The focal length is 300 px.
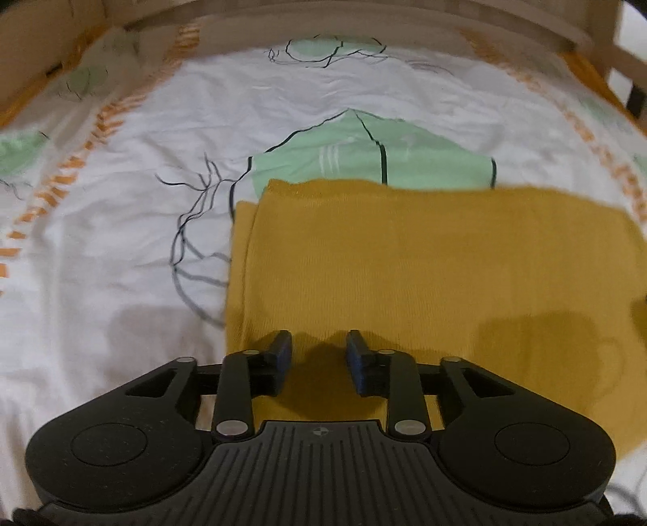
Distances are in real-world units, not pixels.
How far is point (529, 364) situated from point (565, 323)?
0.047 m

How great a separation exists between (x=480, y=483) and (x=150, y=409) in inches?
3.01

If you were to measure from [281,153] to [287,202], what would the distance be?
82mm

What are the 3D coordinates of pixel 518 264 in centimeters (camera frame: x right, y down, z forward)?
(14.2, -0.5, 18.4)

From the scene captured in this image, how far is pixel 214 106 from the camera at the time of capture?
36.8 centimetres

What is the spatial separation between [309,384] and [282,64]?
0.570 meters

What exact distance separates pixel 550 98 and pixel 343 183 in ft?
1.860

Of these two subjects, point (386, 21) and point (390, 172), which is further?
point (386, 21)

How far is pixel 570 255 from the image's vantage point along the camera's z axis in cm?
18.2

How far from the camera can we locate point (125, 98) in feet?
1.443

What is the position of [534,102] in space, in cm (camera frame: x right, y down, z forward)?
(37.1, -29.4, 36.1)

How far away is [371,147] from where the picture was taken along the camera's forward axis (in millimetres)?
252

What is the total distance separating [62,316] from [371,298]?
0.752ft

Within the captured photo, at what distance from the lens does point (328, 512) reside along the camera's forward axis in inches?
1.53

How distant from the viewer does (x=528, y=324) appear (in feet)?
0.516

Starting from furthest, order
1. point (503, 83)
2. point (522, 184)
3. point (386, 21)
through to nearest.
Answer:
point (386, 21)
point (503, 83)
point (522, 184)

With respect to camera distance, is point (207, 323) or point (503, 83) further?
point (503, 83)

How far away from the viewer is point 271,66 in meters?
0.473

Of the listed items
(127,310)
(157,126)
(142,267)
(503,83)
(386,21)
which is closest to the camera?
(127,310)

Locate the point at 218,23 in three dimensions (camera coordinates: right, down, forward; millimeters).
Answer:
(-303, -736, 629)

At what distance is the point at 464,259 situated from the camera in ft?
0.627

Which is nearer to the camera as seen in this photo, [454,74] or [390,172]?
[390,172]

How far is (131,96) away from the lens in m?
0.439
